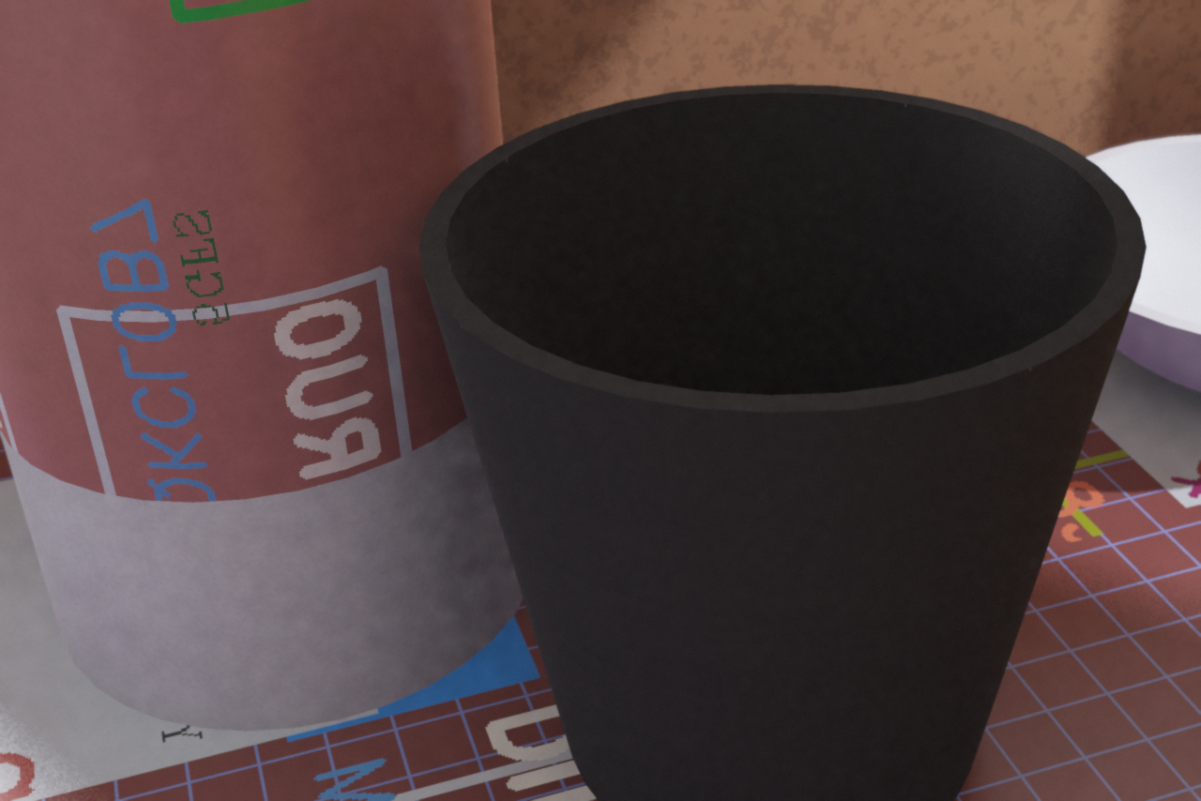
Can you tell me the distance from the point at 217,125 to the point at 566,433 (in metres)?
0.055

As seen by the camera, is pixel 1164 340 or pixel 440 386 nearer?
pixel 440 386

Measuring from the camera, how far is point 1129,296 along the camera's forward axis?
16.4cm

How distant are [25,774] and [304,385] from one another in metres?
0.072

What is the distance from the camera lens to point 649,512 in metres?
0.162

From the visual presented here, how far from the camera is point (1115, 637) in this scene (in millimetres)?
234

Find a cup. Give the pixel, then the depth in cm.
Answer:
[780,518], 15.8 cm

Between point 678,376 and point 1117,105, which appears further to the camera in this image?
point 1117,105

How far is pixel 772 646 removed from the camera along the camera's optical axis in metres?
0.171

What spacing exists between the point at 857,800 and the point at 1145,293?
15.5 centimetres

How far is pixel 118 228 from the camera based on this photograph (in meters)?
0.184

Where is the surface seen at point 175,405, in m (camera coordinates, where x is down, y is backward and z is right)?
(0.001, -0.197, -0.052)

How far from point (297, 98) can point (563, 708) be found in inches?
3.26

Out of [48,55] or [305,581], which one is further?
[305,581]

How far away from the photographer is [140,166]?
0.590 ft

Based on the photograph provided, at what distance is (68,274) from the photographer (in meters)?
0.189

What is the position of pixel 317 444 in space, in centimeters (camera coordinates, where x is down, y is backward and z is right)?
(0.6, -20.4, -3.6)

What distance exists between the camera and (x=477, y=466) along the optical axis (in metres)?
0.224
